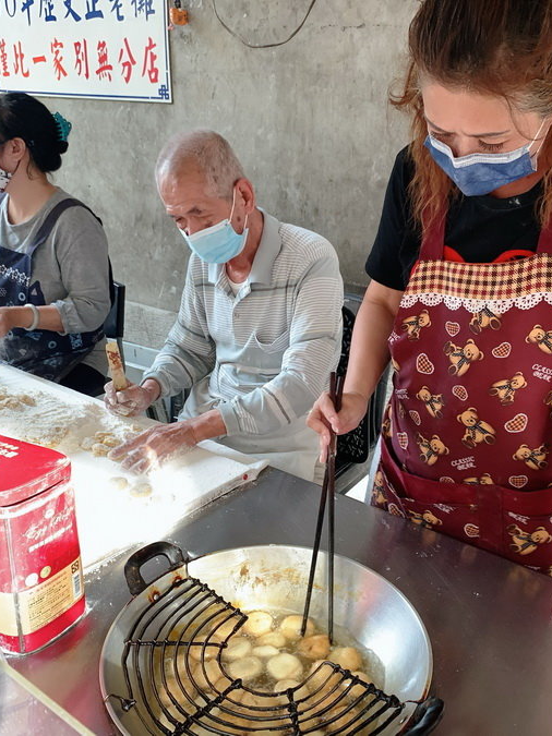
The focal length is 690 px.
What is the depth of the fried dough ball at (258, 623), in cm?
118.1
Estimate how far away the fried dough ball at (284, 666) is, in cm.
108.3
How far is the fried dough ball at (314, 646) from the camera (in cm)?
113.8
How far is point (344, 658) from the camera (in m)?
1.107
